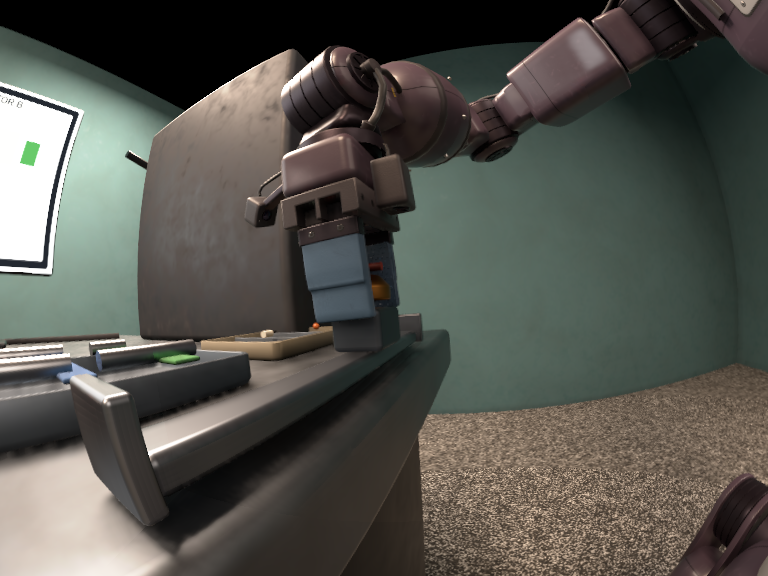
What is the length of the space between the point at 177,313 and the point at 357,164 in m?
0.55

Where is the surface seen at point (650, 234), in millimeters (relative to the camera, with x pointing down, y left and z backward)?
(-384, -1913, -1509)

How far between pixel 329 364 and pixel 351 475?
68 millimetres

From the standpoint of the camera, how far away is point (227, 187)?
0.47m

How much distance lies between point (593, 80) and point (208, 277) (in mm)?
686

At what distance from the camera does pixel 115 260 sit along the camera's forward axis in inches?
64.54

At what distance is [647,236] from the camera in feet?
4.98

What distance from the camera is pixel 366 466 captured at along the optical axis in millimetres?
111

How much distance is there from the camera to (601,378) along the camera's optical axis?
5.303 ft

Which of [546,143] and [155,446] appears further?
[546,143]

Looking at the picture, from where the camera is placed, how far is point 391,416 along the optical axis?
149 mm

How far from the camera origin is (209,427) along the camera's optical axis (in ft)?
0.22

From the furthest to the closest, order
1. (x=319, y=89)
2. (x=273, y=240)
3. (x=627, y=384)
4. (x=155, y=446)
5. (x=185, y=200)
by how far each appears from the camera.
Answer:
(x=627, y=384) → (x=185, y=200) → (x=273, y=240) → (x=319, y=89) → (x=155, y=446)

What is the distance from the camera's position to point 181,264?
1.661ft

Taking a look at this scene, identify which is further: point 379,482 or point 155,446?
point 379,482

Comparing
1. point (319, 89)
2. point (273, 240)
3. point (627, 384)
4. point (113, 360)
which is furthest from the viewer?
point (627, 384)

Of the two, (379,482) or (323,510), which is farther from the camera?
(379,482)

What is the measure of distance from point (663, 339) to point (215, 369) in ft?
8.24

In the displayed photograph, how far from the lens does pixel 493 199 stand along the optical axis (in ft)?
6.20

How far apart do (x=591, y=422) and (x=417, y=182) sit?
1.98m

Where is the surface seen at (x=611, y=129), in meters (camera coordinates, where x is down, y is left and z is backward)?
(-1.215, -1.745, -1.583)

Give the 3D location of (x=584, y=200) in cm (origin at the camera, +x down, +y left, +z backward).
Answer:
(-60.8, -139.2, -168.3)

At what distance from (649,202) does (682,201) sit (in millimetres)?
369
